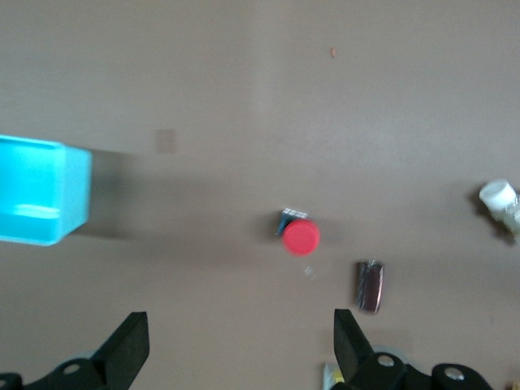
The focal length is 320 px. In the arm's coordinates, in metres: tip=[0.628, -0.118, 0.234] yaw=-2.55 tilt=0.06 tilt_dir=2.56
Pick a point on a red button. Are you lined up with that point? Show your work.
Red button: at (301, 237)
Where the gripper would land: (250, 220)
Offset right in the image: about 0.054 m
Offset up in the image: about -0.004 m
Image right, in the arm's axes = (cos(yaw), sin(yaw)) = (cos(-2.55), sin(-2.55)) = (-0.830, -0.558)
Image up, in the arm's axes = (-sin(yaw), cos(yaw)) = (0.558, -0.830)
Move = offset right * image right + offset up * image up = 0.054 * (-0.830, -0.558) + (-0.004) * (0.558, -0.830) = (-0.047, -0.027) m
New position = tip + move = (0.628, -0.118) + (-0.047, -0.027) = (0.581, -0.145) m
Distance to move = sqrt((-0.047)^2 + (-0.027)^2) = 0.054 m
Lined up (within 0.02 m)? 0.054 >= 0.02, so no
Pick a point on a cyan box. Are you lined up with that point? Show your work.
Cyan box: at (41, 190)
Where the gripper would land: (250, 220)
Offset right in the image: about -0.257 m
Offset up in the image: about 0.045 m
Image right, in the arm's axes = (cos(yaw), sin(yaw)) = (cos(-2.55), sin(-2.55)) = (-0.830, -0.558)
Image up, in the arm's axes = (-sin(yaw), cos(yaw)) = (0.558, -0.830)
Move = offset right * image right + offset up * image up = -0.257 * (-0.830, -0.558) + 0.045 * (0.558, -0.830) = (0.238, 0.106) m
New position = tip + move = (0.628, -0.118) + (0.238, 0.106) = (0.866, -0.012) m
Distance to move = sqrt(0.238^2 + 0.106^2) = 0.261 m
Lined up (within 0.02 m)? 0.261 >= 0.02, so no
